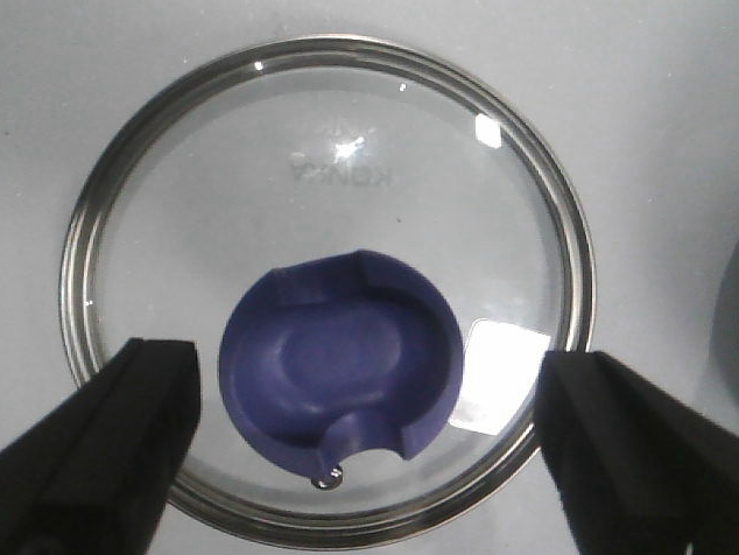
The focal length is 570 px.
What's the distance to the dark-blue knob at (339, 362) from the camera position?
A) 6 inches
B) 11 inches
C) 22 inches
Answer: A) 6 inches
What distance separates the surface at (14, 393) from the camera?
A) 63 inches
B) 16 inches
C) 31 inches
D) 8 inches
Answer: D) 8 inches
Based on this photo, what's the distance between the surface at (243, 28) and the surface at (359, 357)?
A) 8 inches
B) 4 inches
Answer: B) 4 inches
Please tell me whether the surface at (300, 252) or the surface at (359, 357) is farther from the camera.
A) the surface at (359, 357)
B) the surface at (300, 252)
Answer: B) the surface at (300, 252)
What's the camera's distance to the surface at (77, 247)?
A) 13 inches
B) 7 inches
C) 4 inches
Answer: B) 7 inches
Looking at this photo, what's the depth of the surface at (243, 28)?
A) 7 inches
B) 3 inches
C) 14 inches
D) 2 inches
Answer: A) 7 inches
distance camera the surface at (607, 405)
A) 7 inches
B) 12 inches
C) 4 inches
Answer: C) 4 inches
